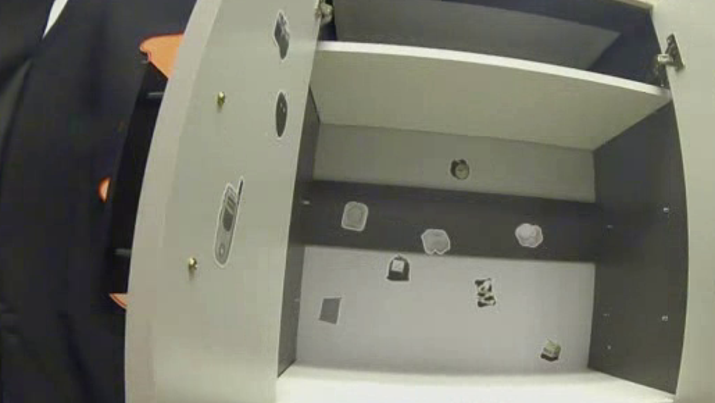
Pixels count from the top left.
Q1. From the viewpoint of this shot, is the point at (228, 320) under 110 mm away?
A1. no

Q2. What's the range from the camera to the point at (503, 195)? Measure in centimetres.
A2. 68.3 cm

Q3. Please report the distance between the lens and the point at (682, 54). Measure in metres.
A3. 0.419 m

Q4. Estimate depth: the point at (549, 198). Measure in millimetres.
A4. 680 mm

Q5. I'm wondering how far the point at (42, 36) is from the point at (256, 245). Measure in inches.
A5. 45.2 in

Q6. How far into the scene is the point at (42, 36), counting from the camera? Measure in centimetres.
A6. 91.9 cm

